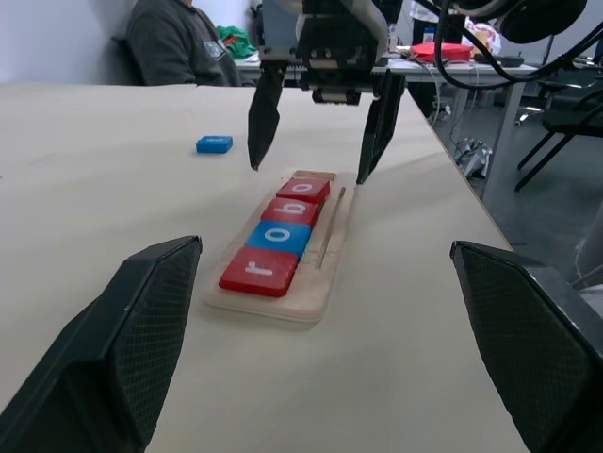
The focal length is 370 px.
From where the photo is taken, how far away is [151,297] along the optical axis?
0.07 m

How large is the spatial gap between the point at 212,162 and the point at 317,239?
178 millimetres

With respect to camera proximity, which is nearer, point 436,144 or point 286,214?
point 286,214

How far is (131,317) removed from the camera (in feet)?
0.20

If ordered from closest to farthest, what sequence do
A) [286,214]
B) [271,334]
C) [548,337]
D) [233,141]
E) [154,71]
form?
[548,337] < [271,334] < [286,214] < [233,141] < [154,71]

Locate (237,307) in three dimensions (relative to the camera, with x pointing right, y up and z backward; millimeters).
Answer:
(-30, -37, -174)

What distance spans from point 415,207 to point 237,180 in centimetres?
14.5

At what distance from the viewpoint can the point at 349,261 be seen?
208 millimetres

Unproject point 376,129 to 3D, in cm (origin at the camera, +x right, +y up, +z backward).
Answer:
(5.0, 6.7, -24.7)

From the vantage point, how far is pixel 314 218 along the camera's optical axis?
238 millimetres

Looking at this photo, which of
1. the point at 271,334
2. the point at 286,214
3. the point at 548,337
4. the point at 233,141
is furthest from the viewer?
the point at 233,141

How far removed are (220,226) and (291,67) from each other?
122 millimetres

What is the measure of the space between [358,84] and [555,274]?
0.682 ft

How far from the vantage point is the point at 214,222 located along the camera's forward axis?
9.80 inches

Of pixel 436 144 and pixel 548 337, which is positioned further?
pixel 436 144

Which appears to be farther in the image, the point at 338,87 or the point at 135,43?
the point at 135,43

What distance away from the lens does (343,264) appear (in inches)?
8.09

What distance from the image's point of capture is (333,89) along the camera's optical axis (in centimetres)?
25.6

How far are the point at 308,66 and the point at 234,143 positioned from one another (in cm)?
19.0

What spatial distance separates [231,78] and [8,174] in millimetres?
787

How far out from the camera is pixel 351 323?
0.17 metres

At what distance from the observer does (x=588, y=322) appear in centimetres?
6.1

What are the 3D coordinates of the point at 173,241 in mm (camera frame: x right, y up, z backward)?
(-33, -3, -95)
